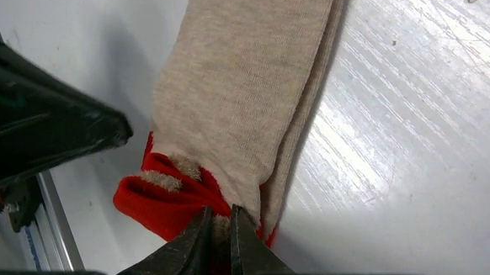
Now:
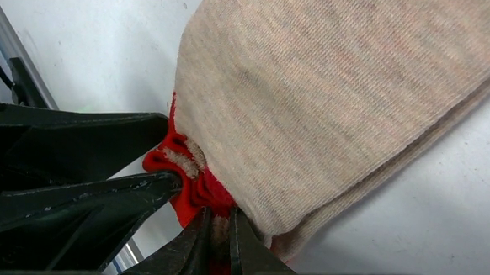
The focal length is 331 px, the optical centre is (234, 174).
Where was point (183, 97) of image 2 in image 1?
moved
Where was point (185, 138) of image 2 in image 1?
moved
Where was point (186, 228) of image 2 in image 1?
on the gripper
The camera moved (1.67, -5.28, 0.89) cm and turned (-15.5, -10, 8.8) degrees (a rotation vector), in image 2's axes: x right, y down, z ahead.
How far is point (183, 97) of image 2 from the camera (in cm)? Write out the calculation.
Match in image 1: it moved, so can't triangulate
Estimated depth ≈ 13.3 cm
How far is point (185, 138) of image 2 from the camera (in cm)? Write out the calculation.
Match in image 1: it moved, so can't triangulate
Estimated depth ≈ 14.5 cm
